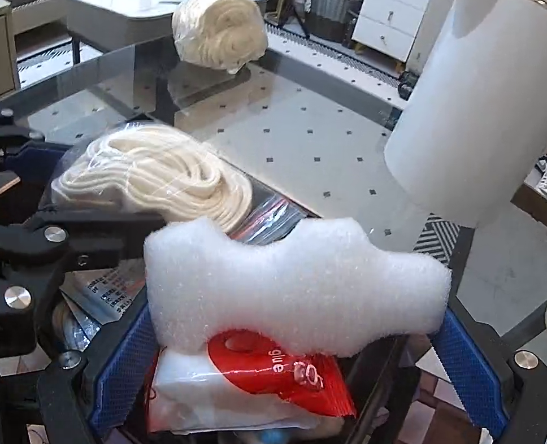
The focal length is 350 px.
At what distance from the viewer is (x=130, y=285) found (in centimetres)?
14.6

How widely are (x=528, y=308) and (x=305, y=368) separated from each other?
0.255 metres

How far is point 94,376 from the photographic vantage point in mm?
70

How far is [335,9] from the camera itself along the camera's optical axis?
174.2cm

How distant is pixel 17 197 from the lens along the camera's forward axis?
13.3cm

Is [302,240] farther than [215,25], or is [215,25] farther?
[215,25]

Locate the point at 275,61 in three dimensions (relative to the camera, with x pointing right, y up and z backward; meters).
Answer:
(0.000, 0.227, -0.455)

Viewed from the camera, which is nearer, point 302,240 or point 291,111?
point 302,240

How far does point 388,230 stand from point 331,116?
0.167 metres

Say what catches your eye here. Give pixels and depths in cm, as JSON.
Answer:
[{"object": "white foam block", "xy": [292, 286], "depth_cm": 9.5}, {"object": "red-and-white glue packet", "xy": [281, 377], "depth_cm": 9.1}]

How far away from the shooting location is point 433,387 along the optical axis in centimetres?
17.9

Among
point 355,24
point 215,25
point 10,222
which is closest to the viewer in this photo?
point 10,222

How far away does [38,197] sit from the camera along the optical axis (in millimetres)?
144

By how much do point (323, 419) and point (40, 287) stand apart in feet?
0.299

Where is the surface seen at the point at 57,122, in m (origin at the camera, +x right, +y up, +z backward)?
(-0.214, 0.092, -0.283)

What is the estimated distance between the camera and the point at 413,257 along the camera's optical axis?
3.98 inches

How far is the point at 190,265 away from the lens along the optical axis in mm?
99

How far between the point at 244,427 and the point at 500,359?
75 millimetres
